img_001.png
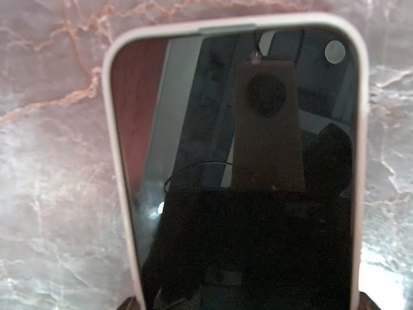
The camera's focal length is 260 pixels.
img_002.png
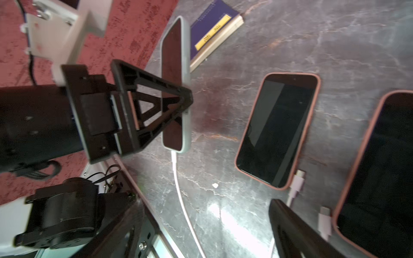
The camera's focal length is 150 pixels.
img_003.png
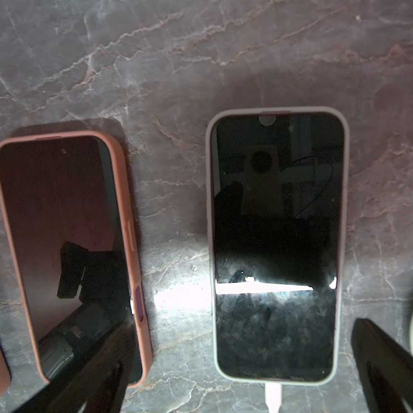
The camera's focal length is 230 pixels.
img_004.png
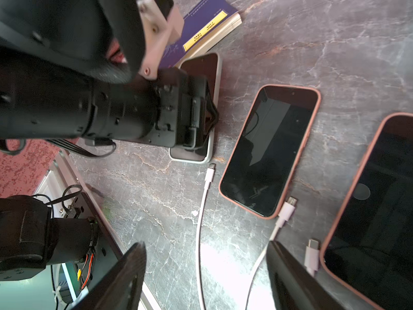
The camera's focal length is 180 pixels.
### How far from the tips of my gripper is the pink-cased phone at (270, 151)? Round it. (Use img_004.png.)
Straight-line range from the fingertips to the pink-cased phone at (270, 151): 15 cm.

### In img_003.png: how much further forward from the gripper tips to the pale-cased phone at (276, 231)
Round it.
The forward offset of the pale-cased phone at (276, 231) from the gripper's fingertips along the tool axis is 5 cm.

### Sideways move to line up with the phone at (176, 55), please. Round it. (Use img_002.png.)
The left-right offset of the phone at (176, 55) with respect to the end effector is 4 cm left.

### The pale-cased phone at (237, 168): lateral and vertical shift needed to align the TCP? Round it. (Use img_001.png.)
To point right at the pale-cased phone at (237, 168), I need to shift 0 cm left and 5 cm up.

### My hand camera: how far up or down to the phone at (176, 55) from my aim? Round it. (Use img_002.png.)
To line the gripper up with the phone at (176, 55) in its own frame, it must move 8 cm up.

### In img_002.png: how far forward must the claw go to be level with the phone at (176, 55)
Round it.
For the fingertips to be even with the phone at (176, 55), the arm must advance 14 cm.

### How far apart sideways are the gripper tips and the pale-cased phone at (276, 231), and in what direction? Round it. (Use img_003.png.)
With respect to the gripper tips, the lateral displacement of the pale-cased phone at (276, 231) is 2 cm right.

